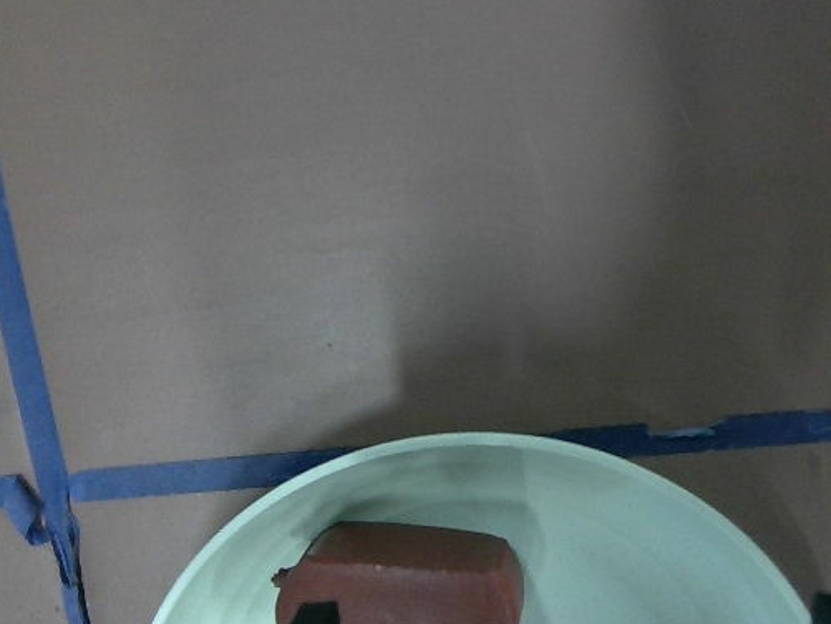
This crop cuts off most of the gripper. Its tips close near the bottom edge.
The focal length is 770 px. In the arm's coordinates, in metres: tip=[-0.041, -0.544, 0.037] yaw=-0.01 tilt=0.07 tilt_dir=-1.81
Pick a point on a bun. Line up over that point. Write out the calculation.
Bun: pixel (408, 614)
Where the gripper would land: (559, 514)
Error right in the picture ≈ -0.039 m
Error up in the picture ≈ -0.012 m
Picture right, in the arm's axes = (cos(yaw), sin(yaw)) = (cos(-0.01), sin(-0.01)) = (1.000, -0.010)
Picture up, in the arm's axes = (-sin(yaw), cos(yaw)) = (0.010, 1.000)
Move = error right × picture right + error up × picture up = -0.039 × (1.000, -0.010) + (-0.012) × (0.010, 1.000) = (-0.039, -0.012) m
Goal = tip + move = (-0.041, -0.544) + (-0.039, -0.012) = (-0.080, -0.556) m
Distance to move = √((-0.039)² + (-0.012)²) = 0.041 m
Already lined up (within 0.02 m)? 0.041 ≥ 0.02, so no
